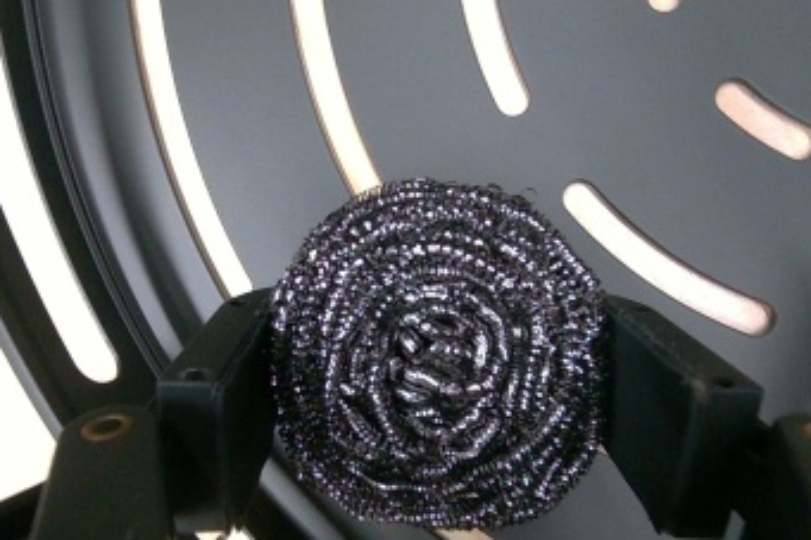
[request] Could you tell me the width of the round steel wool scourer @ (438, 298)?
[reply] roughly 5.2 cm
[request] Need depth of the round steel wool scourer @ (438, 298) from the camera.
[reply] roughly 7.9 cm
